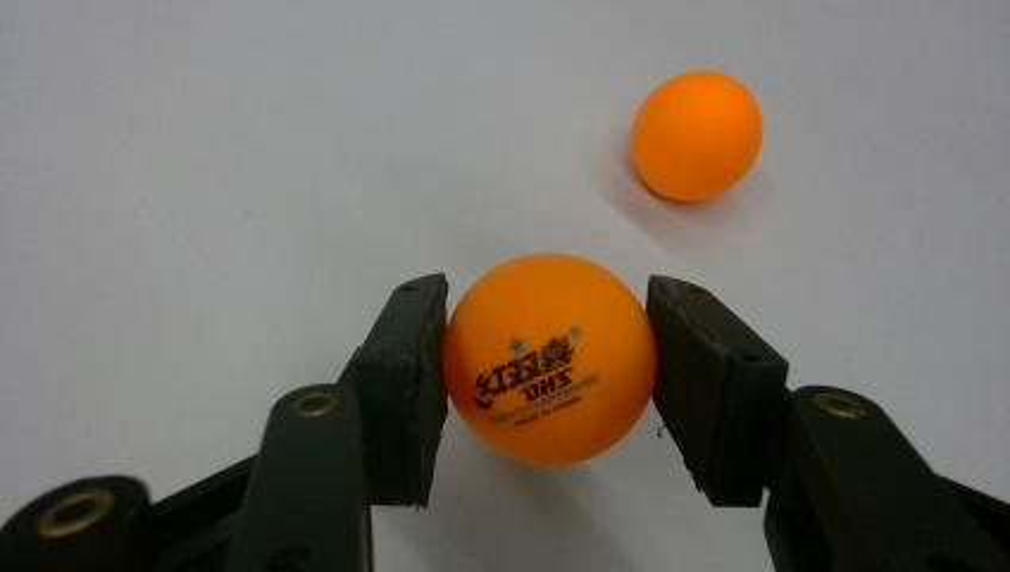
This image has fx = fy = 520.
Quick one: depth of the orange ball at (x=696, y=129)? [millimetres]
Roughly 150 millimetres.
How wide do my fingers need to spread to hold the orange ball at (x=696, y=129)? [millimetres]
About 38 millimetres, judging by the image.
